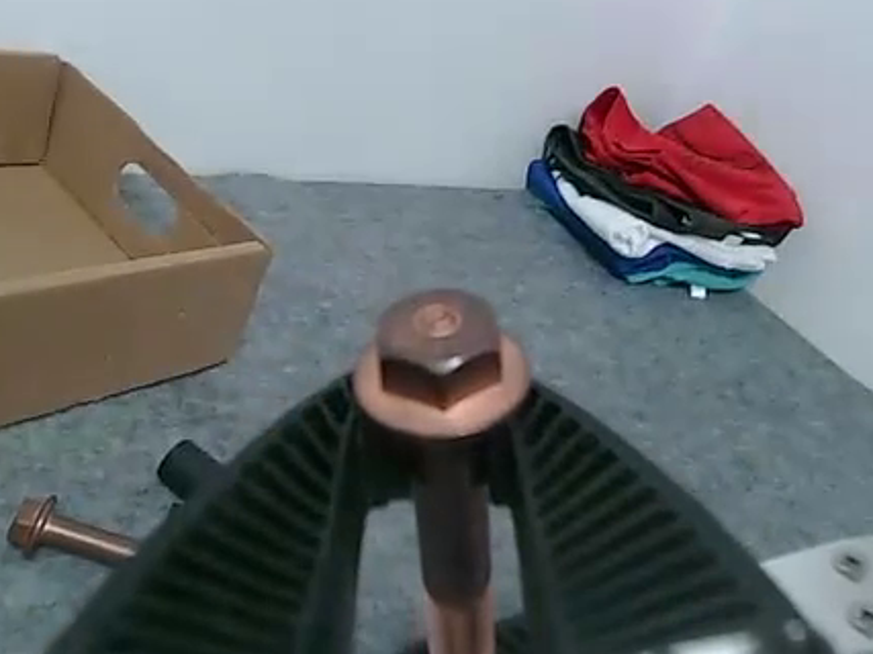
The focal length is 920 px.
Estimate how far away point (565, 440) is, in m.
0.109
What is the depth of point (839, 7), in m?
0.735
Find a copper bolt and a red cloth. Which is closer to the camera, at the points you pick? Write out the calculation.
Copper bolt: pixel (35, 528), depth ≈ 30.4 cm
Red cloth: pixel (698, 160), depth ≈ 76.4 cm
Compare the depths: 30.4 < 76.4
Closer to the camera: copper bolt
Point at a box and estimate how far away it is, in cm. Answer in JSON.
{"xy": [9, 291], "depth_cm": 31.5}
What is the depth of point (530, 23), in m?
0.689
